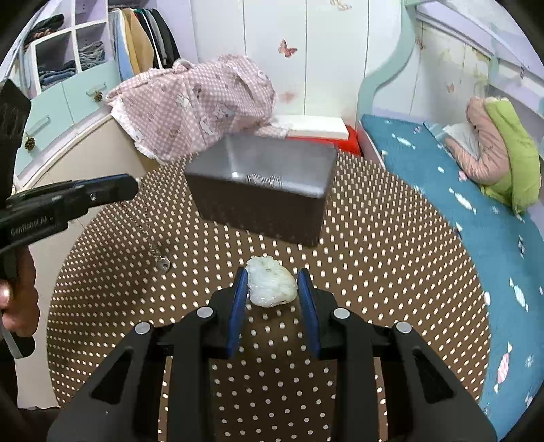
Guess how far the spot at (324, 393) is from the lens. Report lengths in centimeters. 11.2 centimeters, roughly.
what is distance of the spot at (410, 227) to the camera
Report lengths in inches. Close to 8.3 inches.
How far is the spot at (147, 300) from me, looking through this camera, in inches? The spot at (147, 300) sits about 6.7 inches away.
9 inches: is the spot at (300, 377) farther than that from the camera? no
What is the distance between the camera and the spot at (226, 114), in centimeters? The depth is 85.9 centimeters.
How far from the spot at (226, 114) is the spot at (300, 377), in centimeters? ~98.2 centimeters
